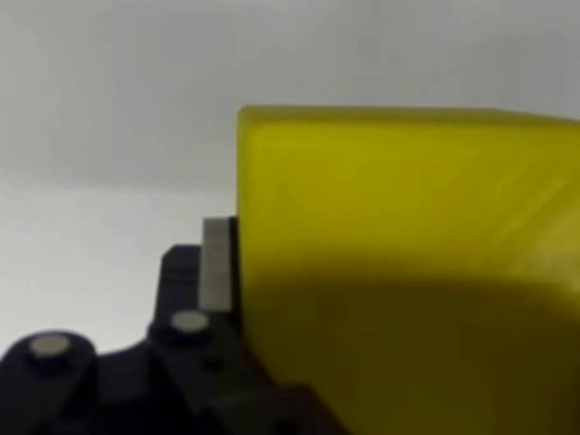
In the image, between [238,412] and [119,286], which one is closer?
[238,412]

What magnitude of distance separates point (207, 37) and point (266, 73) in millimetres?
19

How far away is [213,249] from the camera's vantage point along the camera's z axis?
15.2cm

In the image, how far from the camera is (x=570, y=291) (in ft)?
0.437

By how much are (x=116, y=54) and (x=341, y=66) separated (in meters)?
0.063

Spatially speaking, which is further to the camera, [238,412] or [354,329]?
[354,329]

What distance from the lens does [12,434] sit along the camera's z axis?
10.0cm

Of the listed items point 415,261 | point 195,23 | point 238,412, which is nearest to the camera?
point 238,412

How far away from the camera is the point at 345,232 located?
130 mm

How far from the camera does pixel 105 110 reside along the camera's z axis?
24.4cm

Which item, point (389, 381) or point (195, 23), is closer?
point (389, 381)

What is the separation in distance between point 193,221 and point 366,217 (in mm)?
124

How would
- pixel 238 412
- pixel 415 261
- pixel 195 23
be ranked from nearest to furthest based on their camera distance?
1. pixel 238 412
2. pixel 415 261
3. pixel 195 23

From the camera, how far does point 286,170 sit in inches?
5.04

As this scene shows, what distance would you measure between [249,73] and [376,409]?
13.1 cm

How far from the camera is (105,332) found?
0.824 ft

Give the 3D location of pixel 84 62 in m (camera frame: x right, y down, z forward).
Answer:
(-0.058, -0.044, 0.242)

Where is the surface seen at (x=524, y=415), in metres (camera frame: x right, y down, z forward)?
(0.034, 0.029, 0.136)

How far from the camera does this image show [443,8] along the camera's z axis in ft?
0.796

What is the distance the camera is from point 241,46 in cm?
24.2

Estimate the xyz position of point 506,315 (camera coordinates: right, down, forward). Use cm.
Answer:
(3.1, 1.4, 13.3)

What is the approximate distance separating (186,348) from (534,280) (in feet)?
0.170

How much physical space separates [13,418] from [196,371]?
0.93 inches
